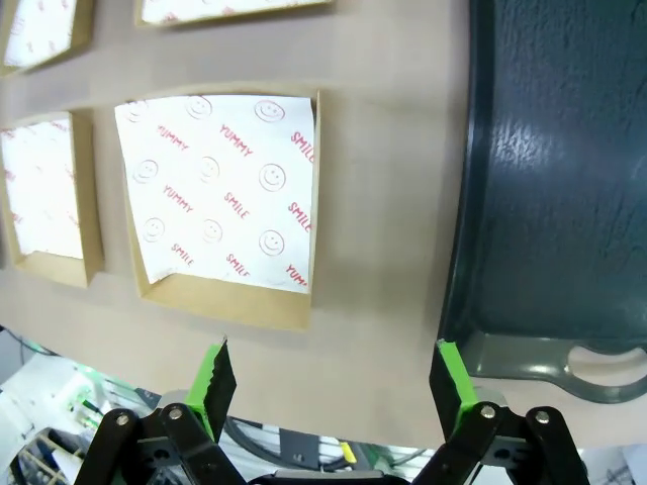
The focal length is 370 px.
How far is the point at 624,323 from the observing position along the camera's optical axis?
0.199 m

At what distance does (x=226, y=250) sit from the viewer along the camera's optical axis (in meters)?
0.252

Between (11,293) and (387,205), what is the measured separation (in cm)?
46.7

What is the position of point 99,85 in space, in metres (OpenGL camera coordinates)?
(-0.178, 0.130, -0.231)

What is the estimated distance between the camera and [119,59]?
221 millimetres

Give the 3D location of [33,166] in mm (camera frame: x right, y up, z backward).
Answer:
(-284, 82, -272)

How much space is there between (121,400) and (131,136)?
1.799 feet

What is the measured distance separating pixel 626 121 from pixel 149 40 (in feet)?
1.058

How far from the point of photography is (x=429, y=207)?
0.696ft

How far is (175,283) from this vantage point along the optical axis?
0.262 metres

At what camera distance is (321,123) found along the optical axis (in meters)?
0.210

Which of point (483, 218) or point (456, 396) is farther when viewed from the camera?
point (483, 218)

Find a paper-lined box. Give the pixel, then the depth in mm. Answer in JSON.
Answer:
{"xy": [221, 201], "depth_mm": 240}

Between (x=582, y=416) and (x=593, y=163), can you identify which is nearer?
(x=593, y=163)

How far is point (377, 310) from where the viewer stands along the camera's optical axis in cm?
24.2

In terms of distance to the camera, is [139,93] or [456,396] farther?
[139,93]

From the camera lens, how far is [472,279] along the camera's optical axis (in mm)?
214

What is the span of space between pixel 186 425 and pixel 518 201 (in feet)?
0.654
